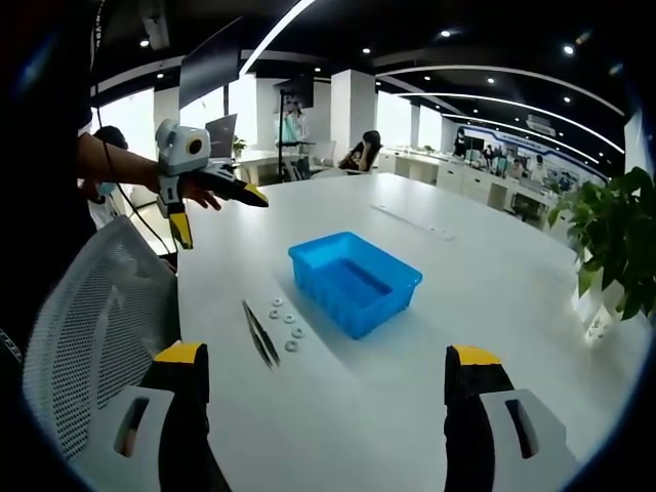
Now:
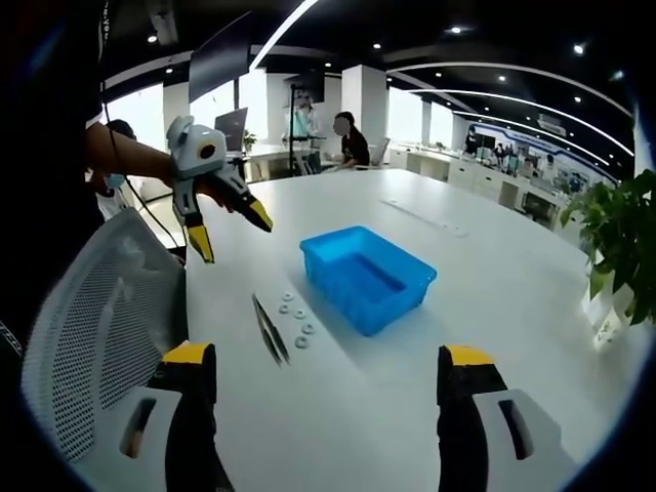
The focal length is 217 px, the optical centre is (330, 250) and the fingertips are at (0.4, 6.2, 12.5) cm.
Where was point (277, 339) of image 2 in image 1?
[268, 343]
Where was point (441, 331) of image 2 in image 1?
[429, 333]
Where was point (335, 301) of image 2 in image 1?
[324, 306]
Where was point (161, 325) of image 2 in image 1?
[154, 333]
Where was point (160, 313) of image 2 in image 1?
[153, 320]
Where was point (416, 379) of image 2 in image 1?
[405, 380]
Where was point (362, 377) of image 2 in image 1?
[352, 379]
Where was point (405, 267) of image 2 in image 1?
[392, 271]
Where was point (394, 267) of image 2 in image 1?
[381, 271]
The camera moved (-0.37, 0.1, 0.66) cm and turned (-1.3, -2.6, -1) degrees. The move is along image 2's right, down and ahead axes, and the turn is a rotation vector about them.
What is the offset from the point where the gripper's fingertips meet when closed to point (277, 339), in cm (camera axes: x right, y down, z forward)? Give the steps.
Match in image 1: (268, 343)
Lens distortion: small
Without the rotation = (268, 343) rotated by (1.3, 2.6, 1) degrees = (278, 335)
Parallax in y = 335 − 339 = -4 px, too small to triangulate
Estimated depth ≈ 23.1 cm
Right of the camera ≈ -6.0 cm
Down from the camera ≈ 10.3 cm
From the fingertips = (right, down, depth) − fingertips = (-6.0, 10.3, 23.1) − (0.4, 6.2, 12.5) = (-6.4, 4.1, 10.6) cm
Between the fingers? no
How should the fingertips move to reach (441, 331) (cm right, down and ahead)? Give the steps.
Match in image 1: (429, 333)
Lens distortion: too large to triangulate
Estimated depth ≈ 23.7 cm
Right of the camera ≈ 14.1 cm
Down from the camera ≈ 10.3 cm
From the fingertips = (right, down, depth) − fingertips = (14.1, 10.3, 23.7) − (0.4, 6.2, 12.5) = (13.7, 4.1, 11.2) cm
Between the fingers? no
